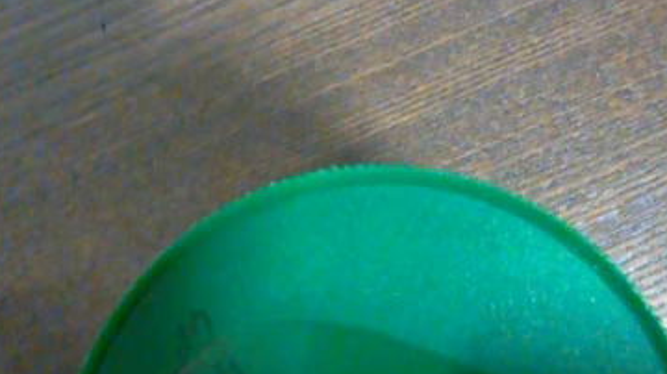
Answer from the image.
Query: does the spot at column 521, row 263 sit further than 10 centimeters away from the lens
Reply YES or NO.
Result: NO.
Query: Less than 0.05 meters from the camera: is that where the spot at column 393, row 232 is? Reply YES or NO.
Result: NO.
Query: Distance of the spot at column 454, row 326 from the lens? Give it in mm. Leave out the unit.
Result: 68
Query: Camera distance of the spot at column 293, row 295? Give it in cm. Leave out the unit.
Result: 7.1
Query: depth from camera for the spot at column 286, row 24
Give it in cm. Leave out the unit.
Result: 16.0
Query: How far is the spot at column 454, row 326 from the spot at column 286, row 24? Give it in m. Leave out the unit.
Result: 0.112
